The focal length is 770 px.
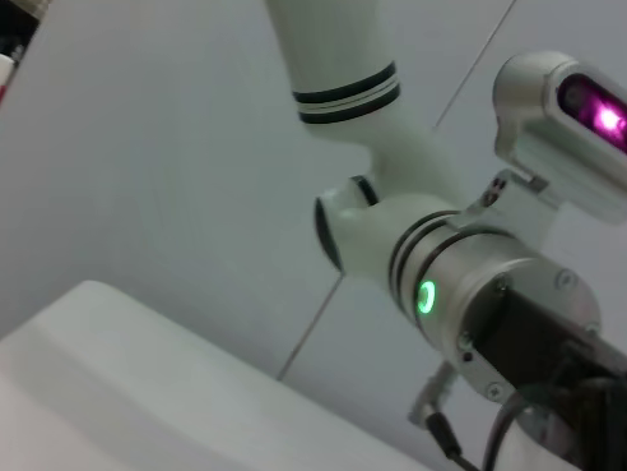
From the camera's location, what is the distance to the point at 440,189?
435mm

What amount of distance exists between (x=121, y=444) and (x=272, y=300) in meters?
0.28

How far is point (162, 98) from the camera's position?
0.75m

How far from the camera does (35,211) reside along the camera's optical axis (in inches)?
30.93

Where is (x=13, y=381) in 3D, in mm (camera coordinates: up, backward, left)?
(-96, -514, 199)

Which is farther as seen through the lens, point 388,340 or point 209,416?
point 388,340

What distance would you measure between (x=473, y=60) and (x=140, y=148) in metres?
0.33

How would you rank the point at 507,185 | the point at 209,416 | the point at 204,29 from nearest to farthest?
the point at 507,185
the point at 209,416
the point at 204,29

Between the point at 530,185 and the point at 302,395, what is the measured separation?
47.2cm

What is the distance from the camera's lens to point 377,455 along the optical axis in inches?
28.19

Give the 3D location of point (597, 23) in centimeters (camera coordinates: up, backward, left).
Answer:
(19.0, -70.0, -25.4)

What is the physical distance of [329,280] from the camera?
764 millimetres

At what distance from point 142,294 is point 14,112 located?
0.22 m

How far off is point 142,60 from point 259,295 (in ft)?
0.84

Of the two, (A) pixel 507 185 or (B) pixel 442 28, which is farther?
(B) pixel 442 28

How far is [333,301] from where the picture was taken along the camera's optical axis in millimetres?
768

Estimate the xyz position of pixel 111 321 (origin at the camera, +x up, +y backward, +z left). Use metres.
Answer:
(-0.075, -0.681, 0.178)

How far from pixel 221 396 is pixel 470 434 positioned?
27.1 centimetres

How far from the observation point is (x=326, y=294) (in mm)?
767

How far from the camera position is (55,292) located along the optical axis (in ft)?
2.62

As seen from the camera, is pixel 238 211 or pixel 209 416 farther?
pixel 238 211

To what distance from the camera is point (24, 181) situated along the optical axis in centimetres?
78.1

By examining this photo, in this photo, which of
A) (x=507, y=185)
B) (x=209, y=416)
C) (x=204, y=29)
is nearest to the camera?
(x=507, y=185)
